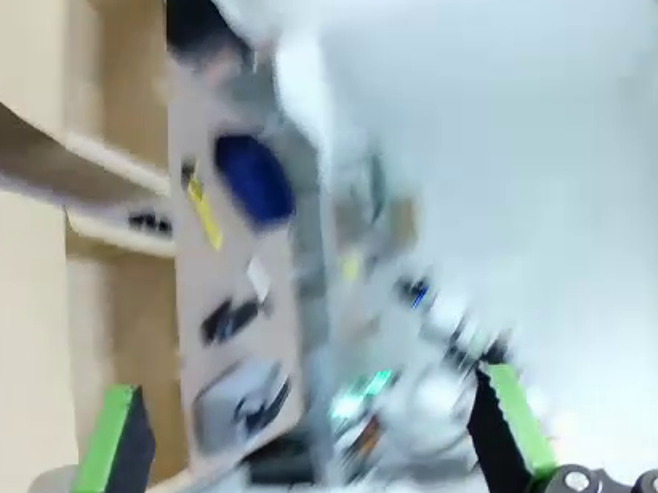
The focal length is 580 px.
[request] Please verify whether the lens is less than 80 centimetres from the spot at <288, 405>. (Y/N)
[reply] N
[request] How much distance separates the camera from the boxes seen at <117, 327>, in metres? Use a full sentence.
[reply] From the lens, the boxes seen at <117, 327> is about 0.58 metres away.
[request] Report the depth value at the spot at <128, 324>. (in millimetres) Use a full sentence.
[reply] From where the picture was taken, the spot at <128, 324> is about 592 millimetres away.
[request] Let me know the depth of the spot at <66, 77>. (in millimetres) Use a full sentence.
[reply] The spot at <66, 77> sits 535 millimetres from the camera.
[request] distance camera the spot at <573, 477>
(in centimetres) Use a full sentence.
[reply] Looking through the camera, the spot at <573, 477> is about 9 centimetres away.
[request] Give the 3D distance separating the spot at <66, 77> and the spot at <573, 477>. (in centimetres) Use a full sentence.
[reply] Measured point to point, the spot at <66, 77> and the spot at <573, 477> are 58 centimetres apart.
